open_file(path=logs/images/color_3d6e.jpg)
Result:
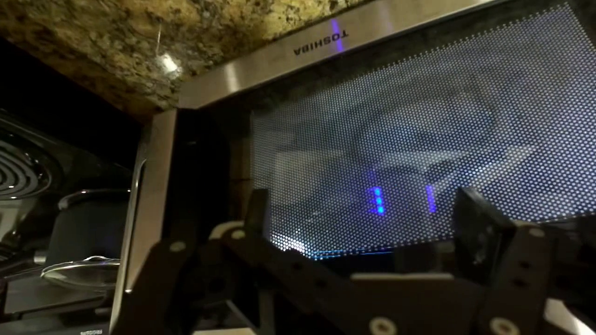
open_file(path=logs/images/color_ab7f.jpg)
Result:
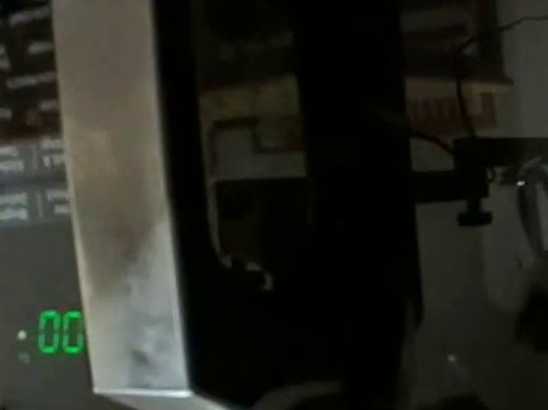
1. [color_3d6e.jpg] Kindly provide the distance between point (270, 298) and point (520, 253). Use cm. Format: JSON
{"estimate_cm": 7.3}
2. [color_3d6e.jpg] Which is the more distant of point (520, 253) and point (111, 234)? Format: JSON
{"estimate": "point (111, 234)"}
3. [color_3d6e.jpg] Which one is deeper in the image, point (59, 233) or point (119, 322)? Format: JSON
{"estimate": "point (59, 233)"}
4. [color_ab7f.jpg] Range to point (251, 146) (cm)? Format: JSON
{"estimate_cm": 18.8}
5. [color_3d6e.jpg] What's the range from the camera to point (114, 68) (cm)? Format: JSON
{"estimate_cm": 35.5}
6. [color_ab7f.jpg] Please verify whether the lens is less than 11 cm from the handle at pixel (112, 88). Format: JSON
{"estimate": false}
